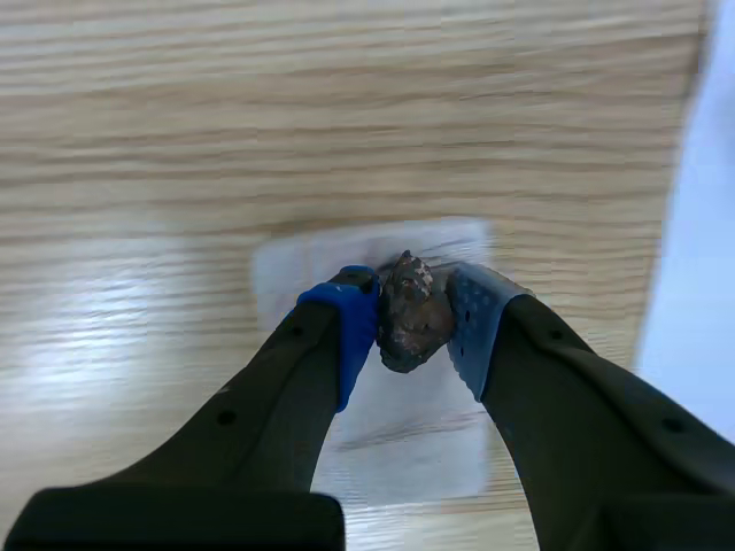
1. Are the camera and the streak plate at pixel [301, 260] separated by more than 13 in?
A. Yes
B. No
B
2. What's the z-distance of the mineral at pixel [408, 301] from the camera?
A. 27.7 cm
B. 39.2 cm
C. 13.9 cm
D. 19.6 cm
C
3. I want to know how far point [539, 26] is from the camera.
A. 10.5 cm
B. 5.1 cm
A
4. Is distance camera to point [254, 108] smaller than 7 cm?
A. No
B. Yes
A
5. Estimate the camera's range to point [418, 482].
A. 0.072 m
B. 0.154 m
B
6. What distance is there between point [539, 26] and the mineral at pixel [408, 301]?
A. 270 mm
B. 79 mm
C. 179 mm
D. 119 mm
B
